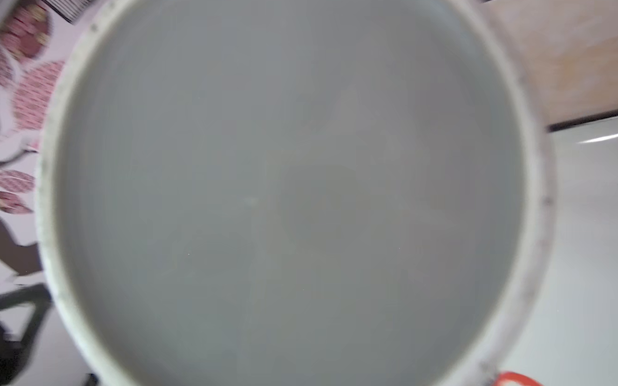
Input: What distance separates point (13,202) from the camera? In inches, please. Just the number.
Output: 20.2
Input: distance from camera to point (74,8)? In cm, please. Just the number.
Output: 52.0
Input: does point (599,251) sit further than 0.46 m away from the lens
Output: no
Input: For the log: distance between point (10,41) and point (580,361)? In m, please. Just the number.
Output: 0.832
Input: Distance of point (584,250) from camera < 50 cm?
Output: yes
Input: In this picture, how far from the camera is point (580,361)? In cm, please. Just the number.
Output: 23.9
